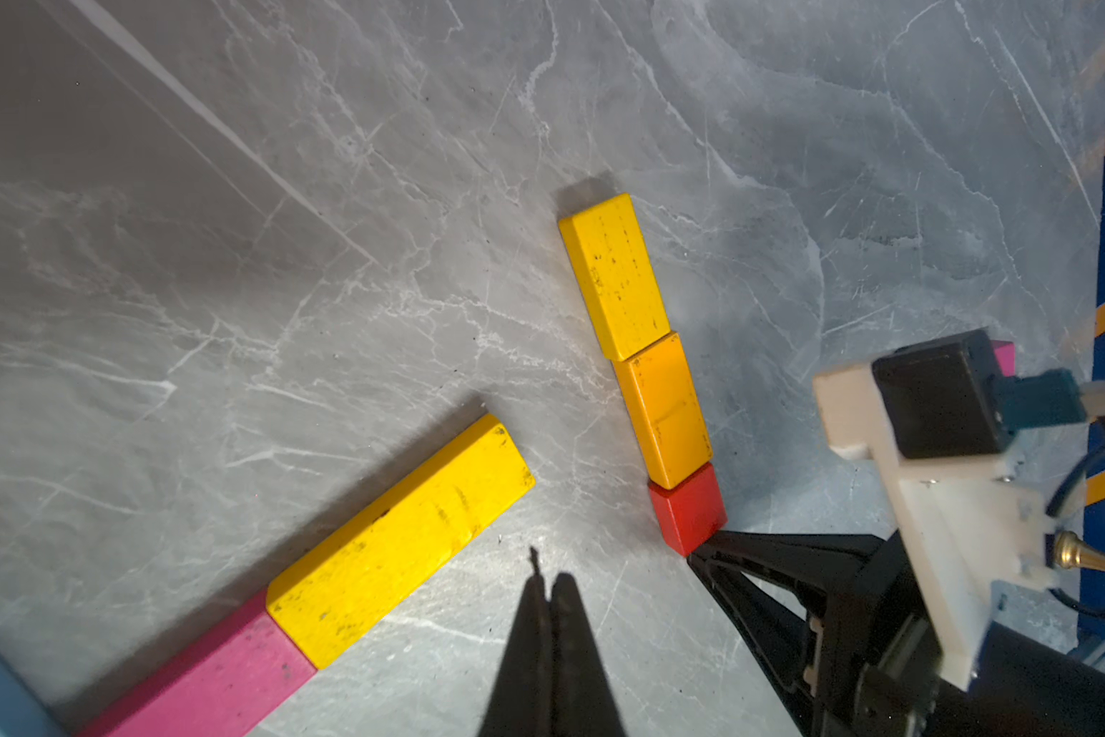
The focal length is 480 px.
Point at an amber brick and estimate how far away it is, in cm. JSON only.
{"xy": [669, 411], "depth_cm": 21.2}
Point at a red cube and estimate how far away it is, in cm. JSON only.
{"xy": [689, 515], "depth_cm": 22.4}
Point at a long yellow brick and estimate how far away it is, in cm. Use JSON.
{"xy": [403, 545], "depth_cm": 16.7}
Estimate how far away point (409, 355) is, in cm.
17.7
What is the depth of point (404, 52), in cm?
16.9
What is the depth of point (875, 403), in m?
0.16
